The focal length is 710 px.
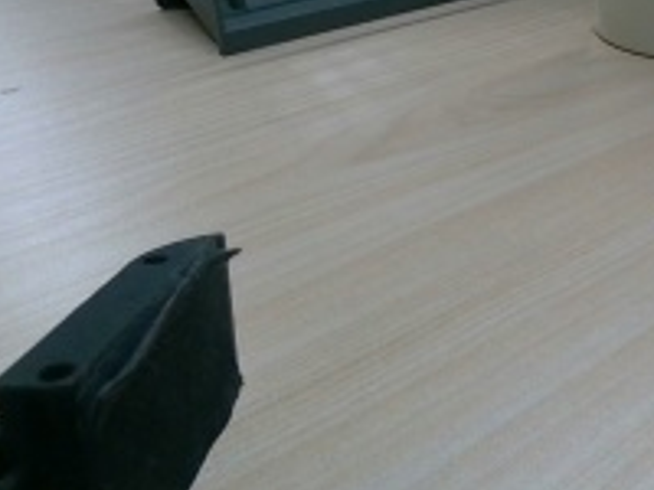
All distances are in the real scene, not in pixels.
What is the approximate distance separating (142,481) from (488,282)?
0.533ft

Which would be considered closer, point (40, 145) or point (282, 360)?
point (282, 360)

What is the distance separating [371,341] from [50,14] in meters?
0.339

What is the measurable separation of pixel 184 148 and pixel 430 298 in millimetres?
137

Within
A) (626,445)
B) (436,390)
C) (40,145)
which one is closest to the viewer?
(626,445)

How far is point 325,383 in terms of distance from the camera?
19.7 centimetres

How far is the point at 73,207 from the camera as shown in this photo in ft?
0.907

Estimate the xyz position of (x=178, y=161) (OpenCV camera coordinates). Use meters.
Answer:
(-0.058, -0.034, 0.300)

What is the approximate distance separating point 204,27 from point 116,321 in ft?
1.223

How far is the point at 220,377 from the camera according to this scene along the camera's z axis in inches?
3.89

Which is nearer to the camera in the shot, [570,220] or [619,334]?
[619,334]

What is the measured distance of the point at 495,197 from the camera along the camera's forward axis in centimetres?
26.3

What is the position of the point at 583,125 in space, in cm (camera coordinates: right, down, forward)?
(11.5, -5.4, 30.5)

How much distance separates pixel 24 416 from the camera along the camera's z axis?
0.230 feet

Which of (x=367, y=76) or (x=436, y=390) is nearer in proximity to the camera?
(x=436, y=390)

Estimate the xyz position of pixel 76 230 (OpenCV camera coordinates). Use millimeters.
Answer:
(-85, -5, 265)

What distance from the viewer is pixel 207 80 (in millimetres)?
364

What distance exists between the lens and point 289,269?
238mm

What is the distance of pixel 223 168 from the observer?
293 mm

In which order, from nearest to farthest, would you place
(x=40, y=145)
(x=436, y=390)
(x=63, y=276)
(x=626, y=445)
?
(x=626, y=445) → (x=436, y=390) → (x=63, y=276) → (x=40, y=145)

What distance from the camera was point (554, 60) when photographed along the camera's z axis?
36.4 cm

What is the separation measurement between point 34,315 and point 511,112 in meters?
0.209

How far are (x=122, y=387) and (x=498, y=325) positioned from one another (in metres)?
0.152
